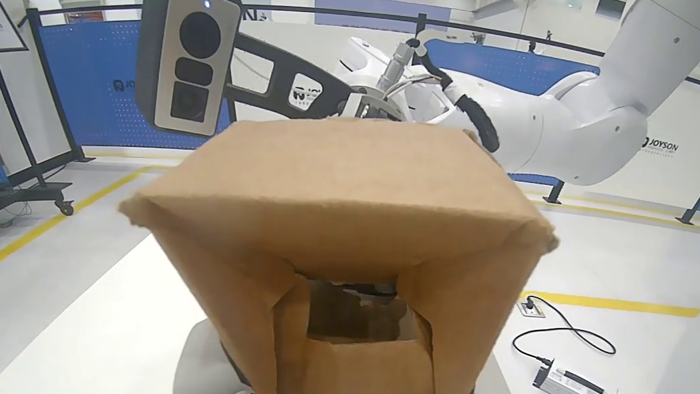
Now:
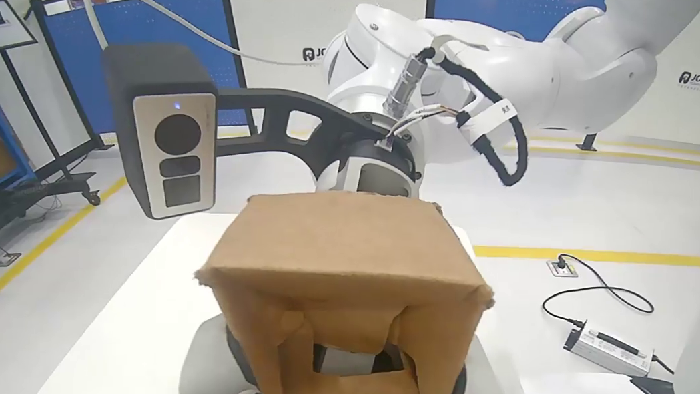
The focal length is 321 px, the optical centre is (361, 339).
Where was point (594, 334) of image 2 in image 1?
[562, 373]
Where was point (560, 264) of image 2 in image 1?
[529, 304]
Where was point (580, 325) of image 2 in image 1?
[548, 363]
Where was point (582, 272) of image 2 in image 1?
[549, 313]
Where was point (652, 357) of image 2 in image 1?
out of view
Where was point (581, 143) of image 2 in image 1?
[547, 196]
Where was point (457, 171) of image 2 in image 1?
hidden
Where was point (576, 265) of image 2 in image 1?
[543, 306]
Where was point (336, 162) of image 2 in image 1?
moved
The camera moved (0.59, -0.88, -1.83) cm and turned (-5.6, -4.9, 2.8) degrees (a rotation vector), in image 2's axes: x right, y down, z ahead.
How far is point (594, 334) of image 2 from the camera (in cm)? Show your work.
Match in image 1: (562, 373)
Lens distortion: too large to triangulate
Depth by eye ~ 116.1 cm
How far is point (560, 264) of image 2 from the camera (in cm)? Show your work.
Match in image 1: (529, 304)
Lens distortion: small
With the camera's turn undone = (529, 304) rotated by (5.6, 4.9, -2.8) degrees = (566, 260)
Parallax in x = 566 - 560 = 6 px, too small to triangulate
Depth by eye ~ 156.7 cm
